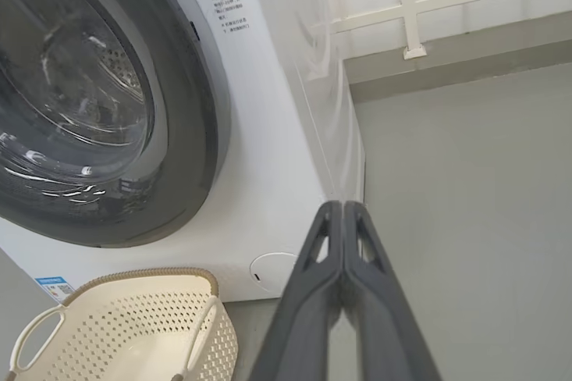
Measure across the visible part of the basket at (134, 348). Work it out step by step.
Real size ≈ 31.2 cm
Edges: (13, 347), (237, 350)
Apparent size = √((237 − 13)² + (350 − 347)²) = 224 px
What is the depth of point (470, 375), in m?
0.447
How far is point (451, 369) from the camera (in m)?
0.460
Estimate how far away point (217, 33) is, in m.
0.385
